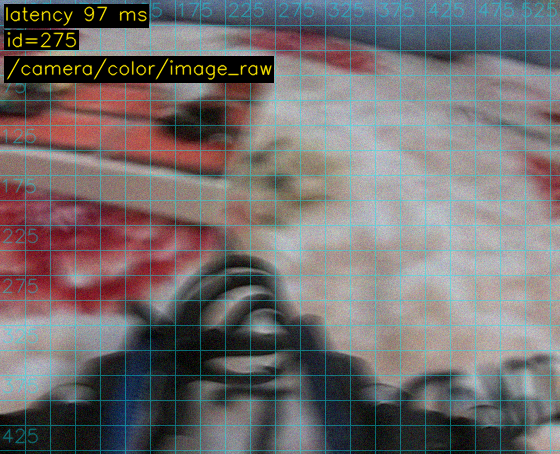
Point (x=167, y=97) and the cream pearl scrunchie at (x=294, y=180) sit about 17cm from each other.
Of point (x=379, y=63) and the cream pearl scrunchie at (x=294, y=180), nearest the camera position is the cream pearl scrunchie at (x=294, y=180).
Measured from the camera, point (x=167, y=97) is 35cm away.
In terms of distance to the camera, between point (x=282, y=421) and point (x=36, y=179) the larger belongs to point (x=36, y=179).
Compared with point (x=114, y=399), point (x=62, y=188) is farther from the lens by 16cm.
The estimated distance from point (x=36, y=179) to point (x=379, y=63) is 62cm.
